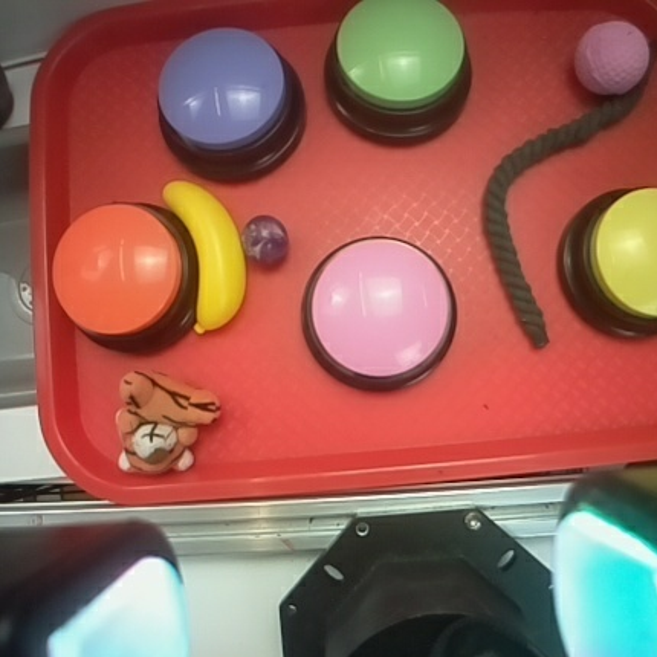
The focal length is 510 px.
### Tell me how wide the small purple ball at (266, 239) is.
roughly 2.4 centimeters

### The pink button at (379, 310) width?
roughly 8.0 centimeters

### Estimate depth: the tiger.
roughly 26.5 centimeters

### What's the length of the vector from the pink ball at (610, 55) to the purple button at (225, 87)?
roughly 21.0 centimeters

